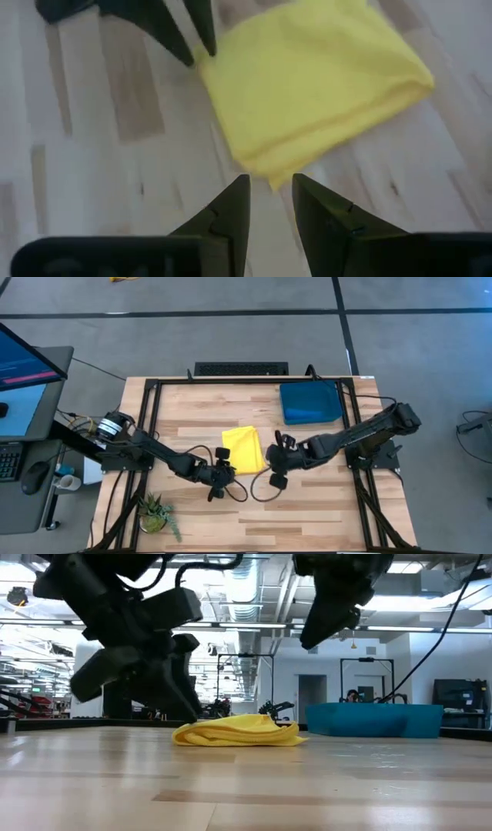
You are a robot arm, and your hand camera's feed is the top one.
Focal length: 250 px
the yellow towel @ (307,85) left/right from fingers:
Right 5.1 cm
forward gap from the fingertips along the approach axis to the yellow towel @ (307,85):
16.5 cm
